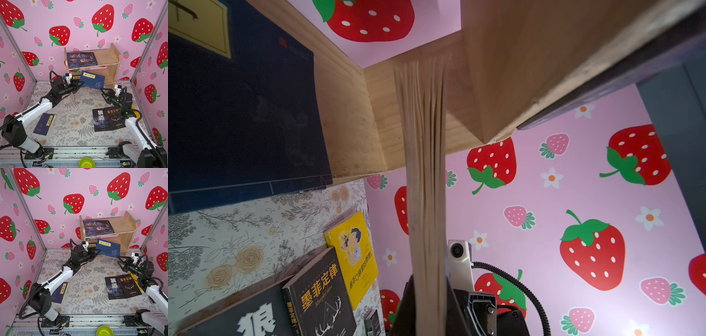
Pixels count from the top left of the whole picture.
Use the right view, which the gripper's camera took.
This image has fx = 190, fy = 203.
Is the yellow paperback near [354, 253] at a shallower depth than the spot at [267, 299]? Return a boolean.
False
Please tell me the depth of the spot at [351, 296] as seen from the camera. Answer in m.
0.477 m.
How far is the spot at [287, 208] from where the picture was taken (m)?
0.386 m.
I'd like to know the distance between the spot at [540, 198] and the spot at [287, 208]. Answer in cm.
67.5 cm.
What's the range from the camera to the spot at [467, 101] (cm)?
33.5 cm.
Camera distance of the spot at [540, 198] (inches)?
23.5 in.
